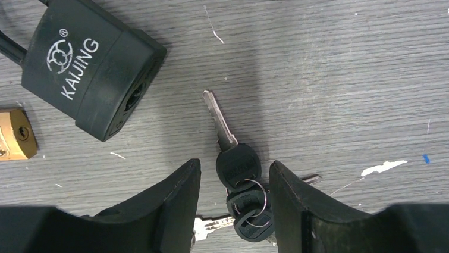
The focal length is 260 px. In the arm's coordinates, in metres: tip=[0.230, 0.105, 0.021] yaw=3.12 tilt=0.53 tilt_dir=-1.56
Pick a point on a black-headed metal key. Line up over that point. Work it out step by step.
Black-headed metal key: pixel (238, 161)
Going straight down, the gripper lands at: (233, 165)
Error right in the picture ~ 0.003 m
Error up in the picture ~ 0.003 m
Picture right, in the arm's axes = (cos(yaw), sin(yaw)) = (cos(3.12), sin(3.12)) = (-1.000, 0.022)
Picture up, in the arm's axes = (-sin(yaw), cos(yaw)) = (-0.022, -1.000)
Move = error right * picture right + error up * picture up = 0.003 * (-1.000, 0.022) + 0.003 * (-0.022, -1.000) = (-0.003, -0.003) m
Target = tip + move = (0.230, 0.105) + (-0.003, -0.003) = (0.227, 0.102) m
Distance to move = sqrt((-0.003)**2 + (-0.003)**2) = 0.004 m
Lined up before the move (within 0.02 m)? 0.004 < 0.02, so yes
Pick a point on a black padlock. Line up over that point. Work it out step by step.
Black padlock: pixel (90, 62)
Going straight down, the gripper lands at: (233, 165)
Error right in the picture ~ -0.063 m
Error up in the picture ~ 0.060 m
Picture right, in the arm's axes = (cos(yaw), sin(yaw)) = (cos(3.12), sin(3.12)) = (-1.000, 0.022)
Picture up, in the arm's axes = (-sin(yaw), cos(yaw)) = (-0.022, -1.000)
Move = error right * picture right + error up * picture up = -0.063 * (-1.000, 0.022) + 0.060 * (-0.022, -1.000) = (0.062, -0.061) m
Target = tip + move = (0.230, 0.105) + (0.062, -0.061) = (0.292, 0.044) m
Distance to move = sqrt(0.062**2 + (-0.061)**2) = 0.087 m
Lined up before the move (within 0.02 m)? 0.087 >= 0.02, so no
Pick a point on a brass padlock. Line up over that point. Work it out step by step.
Brass padlock: pixel (12, 141)
Going straight down, the gripper lands at: (233, 165)
Error right in the picture ~ -0.124 m
Error up in the picture ~ 0.015 m
Picture right, in the arm's axes = (cos(yaw), sin(yaw)) = (cos(3.12), sin(3.12)) = (-1.000, 0.022)
Picture up, in the arm's axes = (-sin(yaw), cos(yaw)) = (-0.022, -1.000)
Move = error right * picture right + error up * picture up = -0.124 * (-1.000, 0.022) + 0.015 * (-0.022, -1.000) = (0.124, -0.018) m
Target = tip + move = (0.230, 0.105) + (0.124, -0.018) = (0.354, 0.087) m
Distance to move = sqrt(0.124**2 + (-0.018)**2) = 0.125 m
Lined up before the move (within 0.02 m)? 0.125 >= 0.02, so no
